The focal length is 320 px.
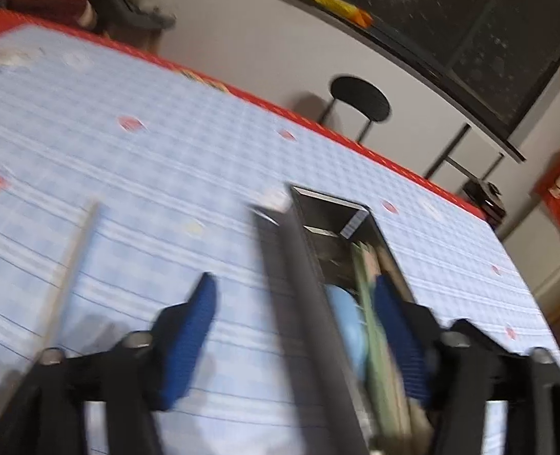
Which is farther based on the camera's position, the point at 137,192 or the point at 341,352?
the point at 137,192

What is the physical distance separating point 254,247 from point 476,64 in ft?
5.180

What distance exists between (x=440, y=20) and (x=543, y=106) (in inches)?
32.87

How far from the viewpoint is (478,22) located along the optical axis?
1.029m

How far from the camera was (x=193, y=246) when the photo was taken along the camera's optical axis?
0.749 feet

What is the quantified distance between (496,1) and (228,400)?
68.44 inches

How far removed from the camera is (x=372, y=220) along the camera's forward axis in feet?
0.972

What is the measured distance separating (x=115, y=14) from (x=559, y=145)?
2285 mm

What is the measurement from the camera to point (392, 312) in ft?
0.329

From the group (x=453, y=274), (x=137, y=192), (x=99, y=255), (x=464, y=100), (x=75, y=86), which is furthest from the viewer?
(x=464, y=100)

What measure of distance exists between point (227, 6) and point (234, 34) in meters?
0.113

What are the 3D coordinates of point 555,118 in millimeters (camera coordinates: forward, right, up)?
(1212, 1578, 587)

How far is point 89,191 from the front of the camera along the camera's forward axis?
0.211 meters

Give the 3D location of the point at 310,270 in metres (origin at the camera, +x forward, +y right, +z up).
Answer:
(0.214, 0.021, -0.029)

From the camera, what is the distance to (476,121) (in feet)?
4.138

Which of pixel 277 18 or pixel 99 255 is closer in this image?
pixel 99 255

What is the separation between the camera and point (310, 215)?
29.4 centimetres

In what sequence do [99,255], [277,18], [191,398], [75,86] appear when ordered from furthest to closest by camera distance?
1. [277,18]
2. [75,86]
3. [99,255]
4. [191,398]

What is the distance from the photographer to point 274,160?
37.3 centimetres

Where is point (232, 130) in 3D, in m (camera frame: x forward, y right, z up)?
(0.376, -0.059, 0.119)

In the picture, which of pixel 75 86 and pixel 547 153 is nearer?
pixel 75 86

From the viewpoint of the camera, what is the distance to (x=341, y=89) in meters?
1.025

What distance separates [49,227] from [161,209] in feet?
0.300
